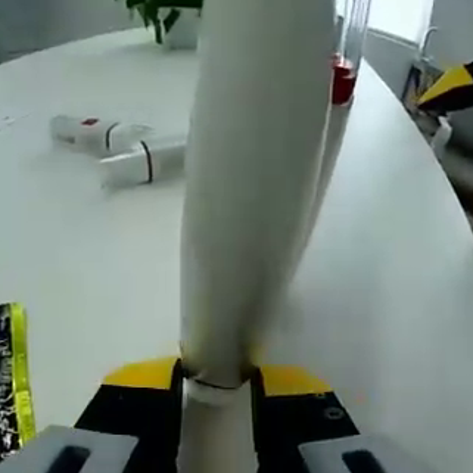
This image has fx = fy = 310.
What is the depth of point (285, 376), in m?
0.097
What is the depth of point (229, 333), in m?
0.082
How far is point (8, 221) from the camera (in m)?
0.202
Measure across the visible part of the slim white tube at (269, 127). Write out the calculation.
Physical span: about 2.4 cm
Edge pixels: (192, 119), (324, 134)
Span in the image = sqrt((324 - 192)^2 + (134 - 119)^2) = 133 px
